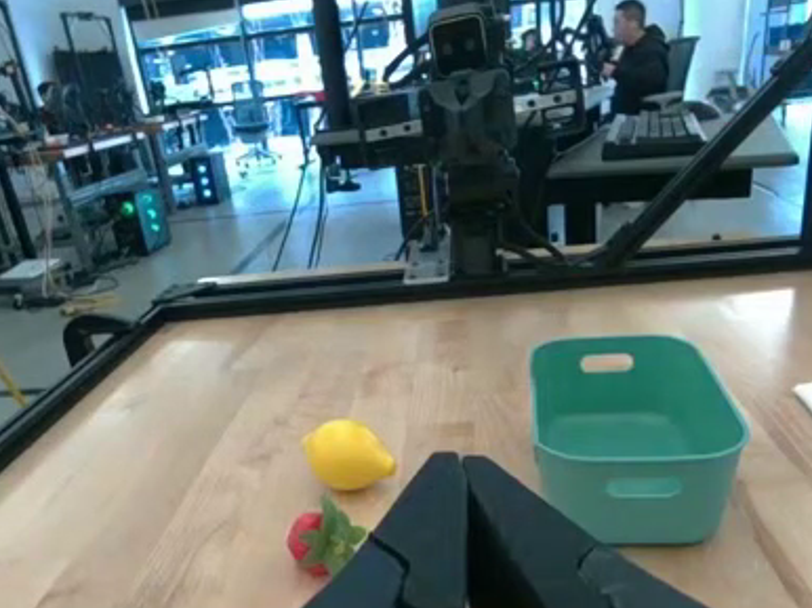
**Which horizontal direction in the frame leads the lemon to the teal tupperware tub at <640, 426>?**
right

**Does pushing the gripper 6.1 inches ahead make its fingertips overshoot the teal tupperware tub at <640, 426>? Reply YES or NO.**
NO

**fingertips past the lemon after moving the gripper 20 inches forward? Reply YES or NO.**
YES

